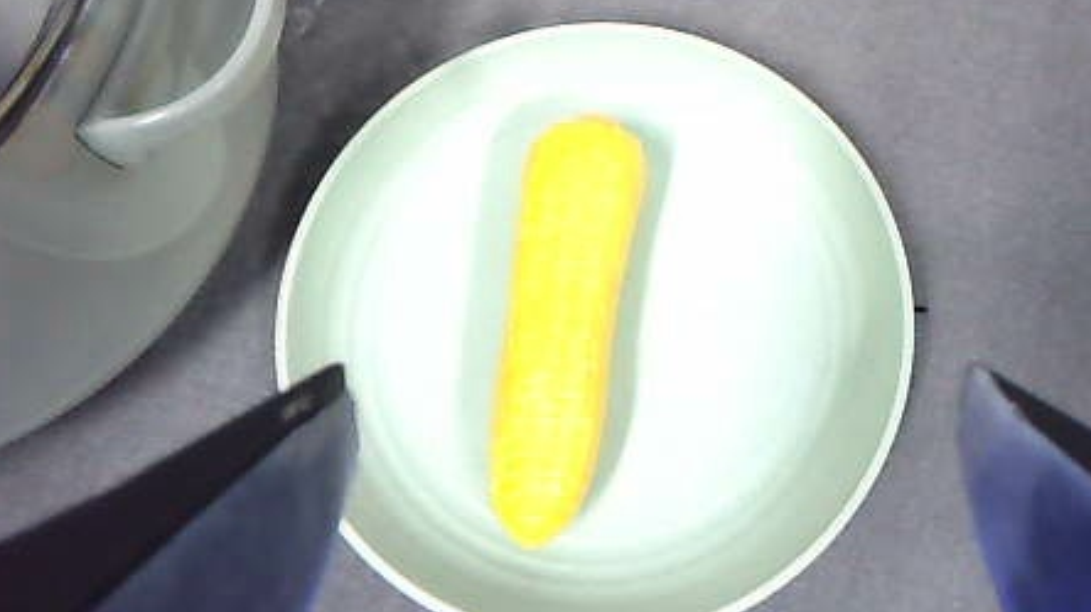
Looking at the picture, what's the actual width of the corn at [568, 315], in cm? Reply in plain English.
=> The corn at [568, 315] is roughly 3.4 centimetres across.
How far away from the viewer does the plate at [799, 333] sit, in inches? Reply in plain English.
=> The depth of the plate at [799, 333] is 14.7 inches.
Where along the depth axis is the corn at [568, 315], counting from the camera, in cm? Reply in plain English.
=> In this image, the depth of the corn at [568, 315] is roughly 33.9 centimetres.
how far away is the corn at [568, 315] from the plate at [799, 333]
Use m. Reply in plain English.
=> The distance separating the plate at [799, 333] and the corn at [568, 315] is roughly 0.083 metres.
